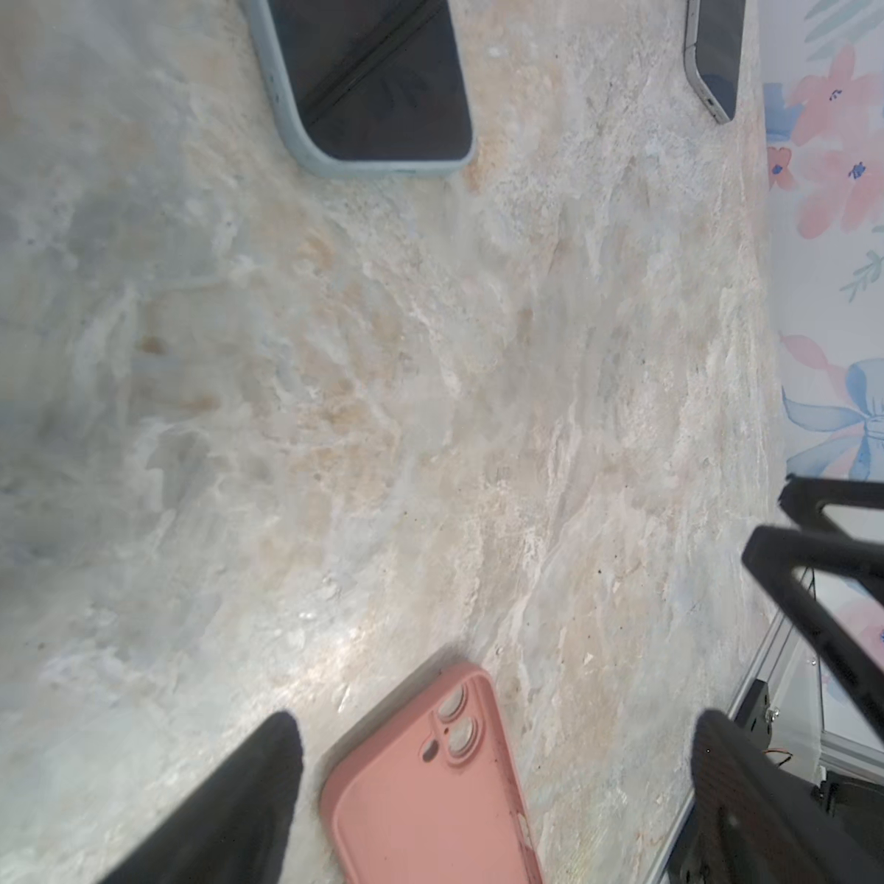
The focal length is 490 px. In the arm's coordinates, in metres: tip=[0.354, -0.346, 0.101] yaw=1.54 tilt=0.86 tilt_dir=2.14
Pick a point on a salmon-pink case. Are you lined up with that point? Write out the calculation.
Salmon-pink case: pixel (423, 796)
Going straight down, the gripper lands at: (298, 621)
Gap right in the image ≈ 0.049 m
Gap up in the image ≈ -0.079 m
Image right, in the arm's axes = (cos(yaw), sin(yaw)) = (cos(1.54), sin(1.54)) = (0.031, 1.000)
Image up, in the arm's axes = (-sin(yaw), cos(yaw)) = (-1.000, 0.031)
Move = gap right × image right + gap up × image up = 0.049 × (0.031, 1.000) + (-0.079) × (-1.000, 0.031) = (0.081, 0.047) m
Target = tip + move = (0.354, -0.346) + (0.081, 0.047) = (0.435, -0.299) m
Distance to move = √(0.081² + 0.047²) = 0.094 m
Lined up (within 0.02 m)? 0.094 ≥ 0.02, so no
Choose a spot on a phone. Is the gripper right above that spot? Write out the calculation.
Phone: pixel (364, 78)
Going straight down, the gripper lands at: (298, 621)
Gap right in the image ≈ 0.016 m
Gap up in the image ≈ 0.160 m
Image right, in the arm's axes = (cos(yaw), sin(yaw)) = (cos(1.54), sin(1.54)) = (0.031, 1.000)
Image up, in the arm's axes = (-sin(yaw), cos(yaw)) = (-1.000, 0.031)
Move = gap right × image right + gap up × image up = 0.016 × (0.031, 1.000) + 0.160 × (-1.000, 0.031) = (-0.160, 0.021) m
Target = tip + move = (0.354, -0.346) + (-0.160, 0.021) = (0.194, -0.325) m
Distance to move = √((-0.160)² + 0.021²) = 0.161 m
Lined up (within 0.02 m)? 0.161 ≥ 0.02, so no
